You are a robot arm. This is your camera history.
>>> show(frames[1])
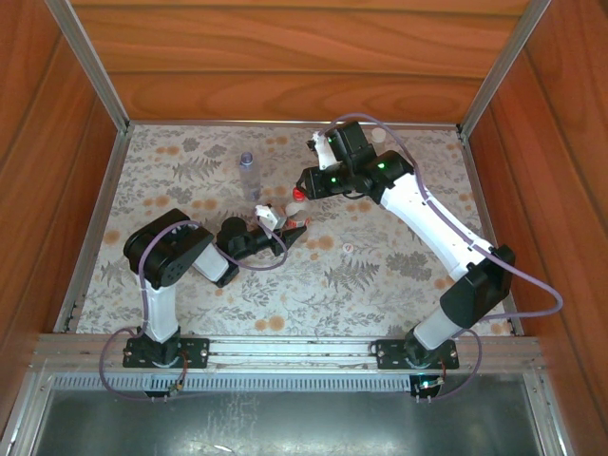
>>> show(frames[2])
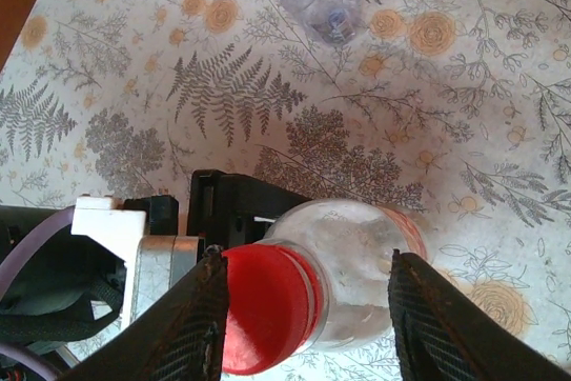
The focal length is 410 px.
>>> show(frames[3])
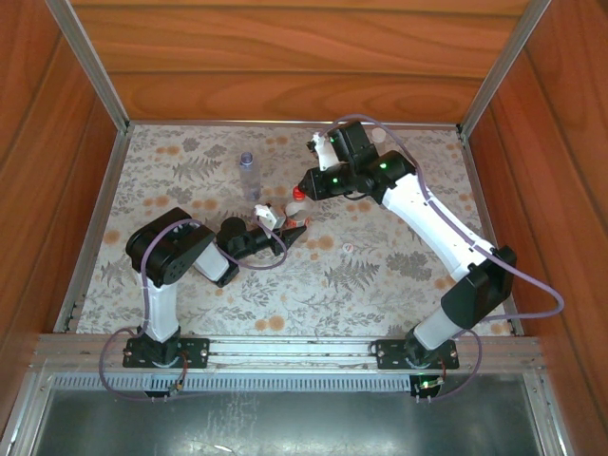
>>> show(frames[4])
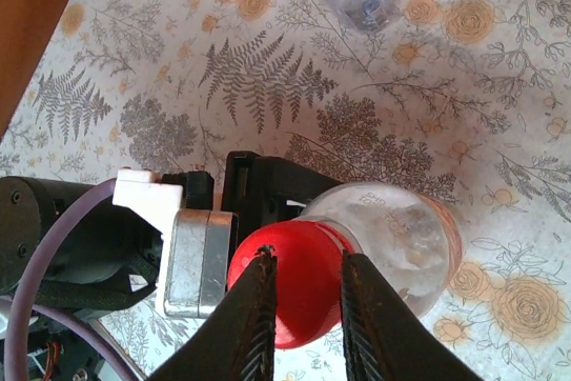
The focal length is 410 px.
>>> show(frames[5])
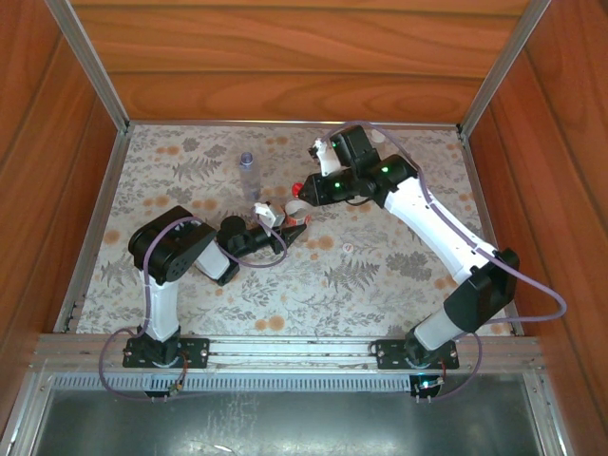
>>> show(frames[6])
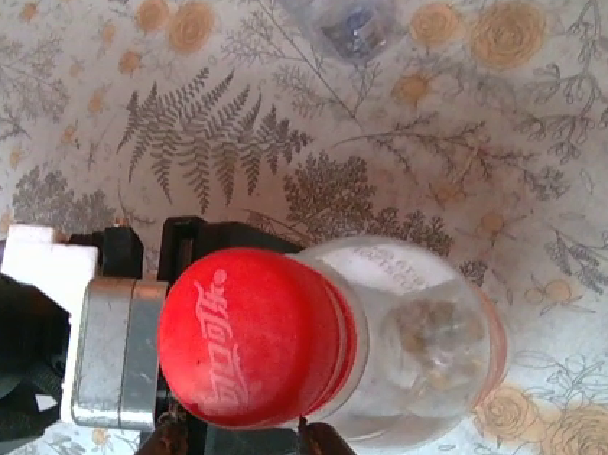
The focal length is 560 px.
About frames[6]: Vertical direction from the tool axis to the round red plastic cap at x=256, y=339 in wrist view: up
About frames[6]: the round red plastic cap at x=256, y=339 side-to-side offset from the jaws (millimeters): right: 2
